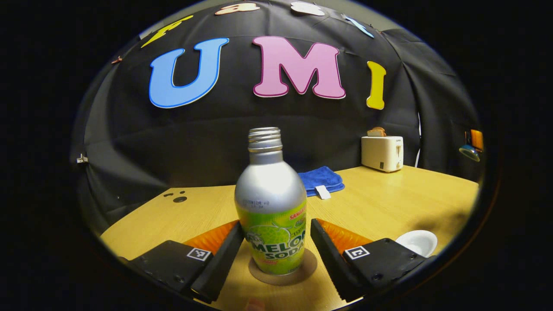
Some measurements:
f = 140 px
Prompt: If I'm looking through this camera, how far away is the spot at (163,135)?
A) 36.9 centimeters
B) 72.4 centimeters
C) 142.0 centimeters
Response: A

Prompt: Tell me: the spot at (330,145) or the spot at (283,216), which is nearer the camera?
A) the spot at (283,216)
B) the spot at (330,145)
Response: A

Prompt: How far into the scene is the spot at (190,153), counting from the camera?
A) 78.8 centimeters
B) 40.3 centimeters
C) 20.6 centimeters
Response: B

